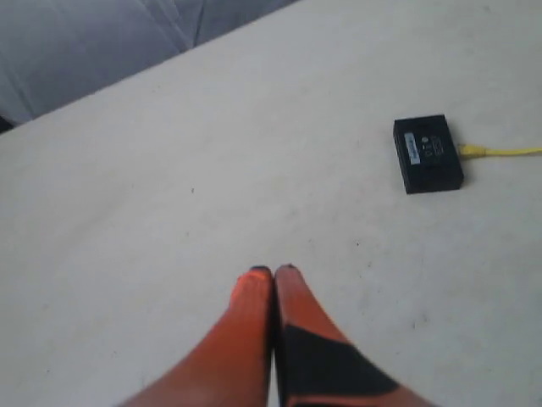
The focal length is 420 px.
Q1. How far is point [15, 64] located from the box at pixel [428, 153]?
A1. 562 mm.

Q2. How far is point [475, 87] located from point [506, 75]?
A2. 40 mm.

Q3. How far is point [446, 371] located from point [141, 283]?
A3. 294 mm.

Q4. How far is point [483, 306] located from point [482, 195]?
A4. 114 mm.

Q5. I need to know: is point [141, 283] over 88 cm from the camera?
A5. No.

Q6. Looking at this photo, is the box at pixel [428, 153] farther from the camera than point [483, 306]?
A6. Yes.

